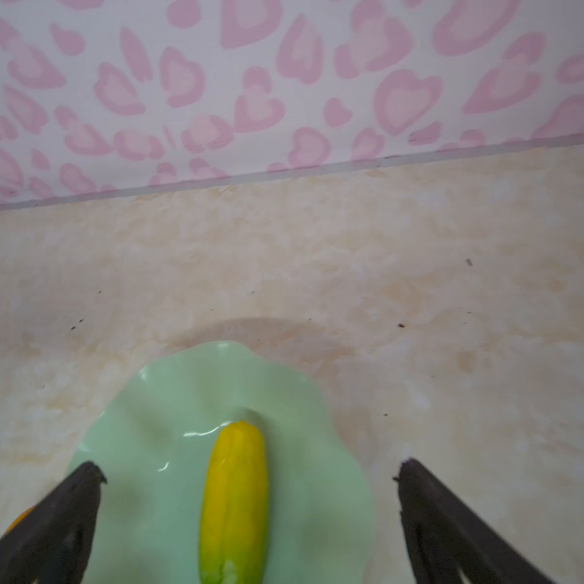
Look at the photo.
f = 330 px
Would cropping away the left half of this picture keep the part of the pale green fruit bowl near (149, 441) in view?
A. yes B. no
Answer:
B
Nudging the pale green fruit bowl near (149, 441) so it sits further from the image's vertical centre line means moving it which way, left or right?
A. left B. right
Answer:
A
